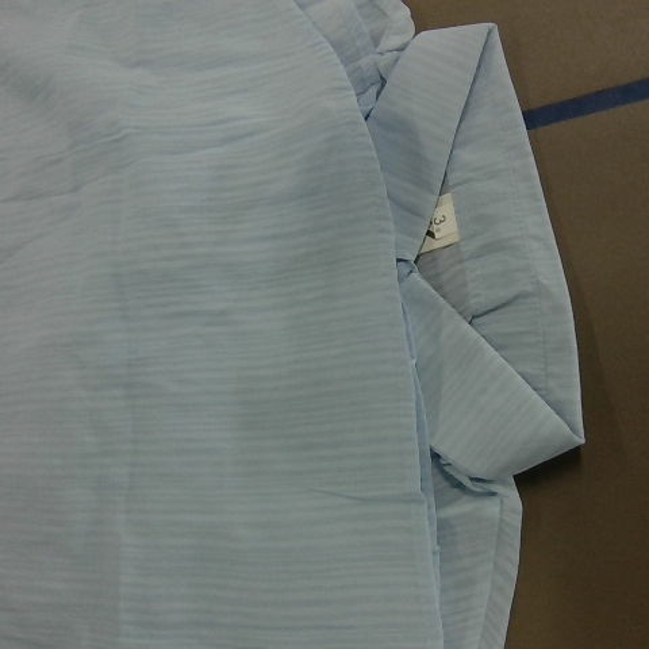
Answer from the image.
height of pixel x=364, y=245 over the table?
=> 1.5 cm.
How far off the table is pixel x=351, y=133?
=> 1.8 cm.
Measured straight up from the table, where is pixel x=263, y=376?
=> 0.0 cm.
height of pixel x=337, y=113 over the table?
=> 1.6 cm.
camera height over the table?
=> 27.0 cm.
